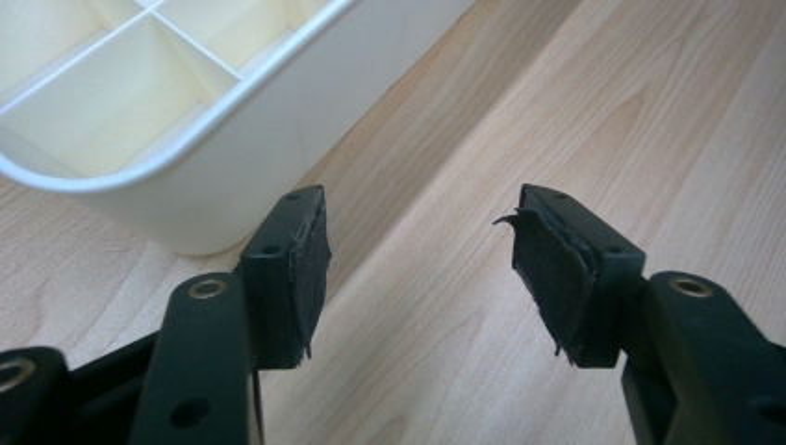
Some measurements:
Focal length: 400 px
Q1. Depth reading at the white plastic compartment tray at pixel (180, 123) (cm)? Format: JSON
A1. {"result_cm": 16.9}

